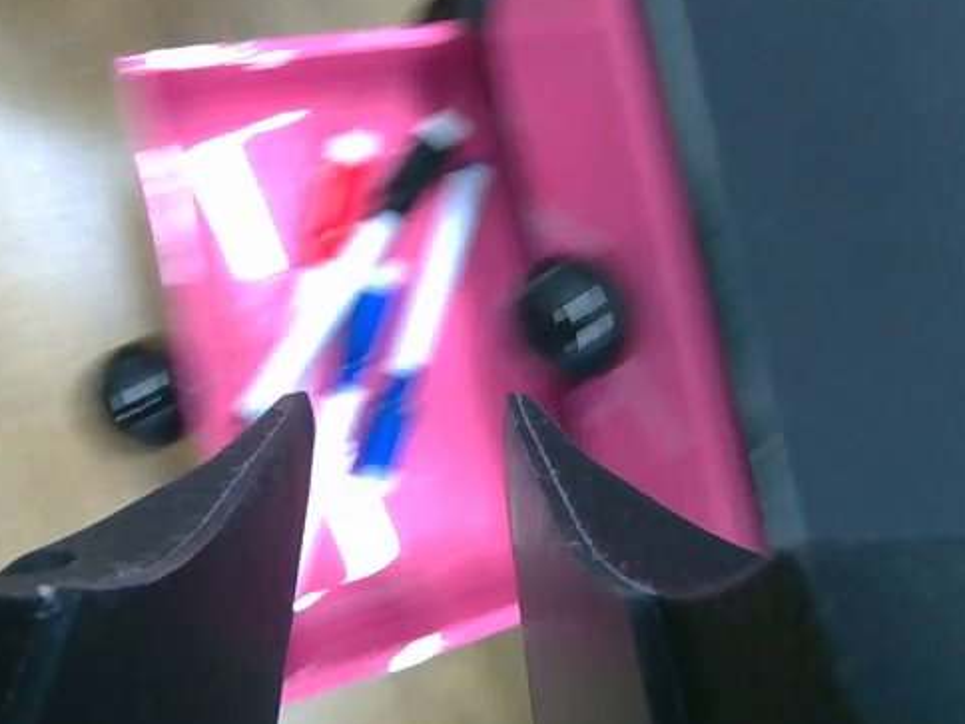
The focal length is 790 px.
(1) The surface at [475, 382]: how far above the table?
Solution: Its height is 0.075 meters.
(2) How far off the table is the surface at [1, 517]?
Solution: It's 0.000 meters up.
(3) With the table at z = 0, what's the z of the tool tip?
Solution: The drop is 0.161 meters.
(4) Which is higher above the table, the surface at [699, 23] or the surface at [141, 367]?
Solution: It's the surface at [699, 23].
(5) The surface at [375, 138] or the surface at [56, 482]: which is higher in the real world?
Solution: It's the surface at [375, 138].
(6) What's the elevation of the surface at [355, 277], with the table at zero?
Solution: Its height is 0.084 meters.
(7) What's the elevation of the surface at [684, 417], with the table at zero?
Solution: It's 0.166 meters up.
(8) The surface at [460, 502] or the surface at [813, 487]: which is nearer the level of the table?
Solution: It's the surface at [460, 502].
